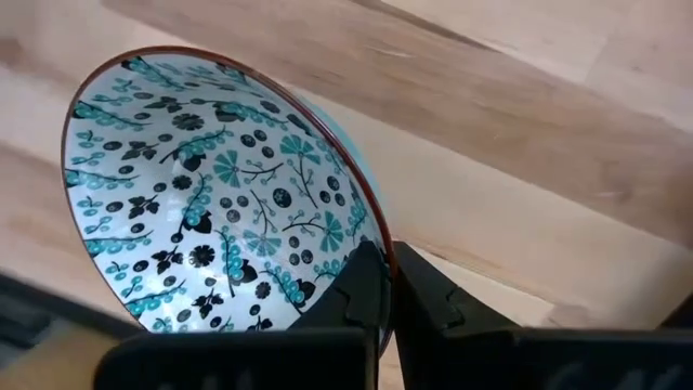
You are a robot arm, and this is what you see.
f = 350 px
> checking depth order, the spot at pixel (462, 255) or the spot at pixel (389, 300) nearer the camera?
The spot at pixel (389, 300)
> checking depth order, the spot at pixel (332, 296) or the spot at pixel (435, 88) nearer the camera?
The spot at pixel (332, 296)
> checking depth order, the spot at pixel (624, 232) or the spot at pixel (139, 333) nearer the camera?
The spot at pixel (624, 232)
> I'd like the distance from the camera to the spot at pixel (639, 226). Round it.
Approximately 16 cm
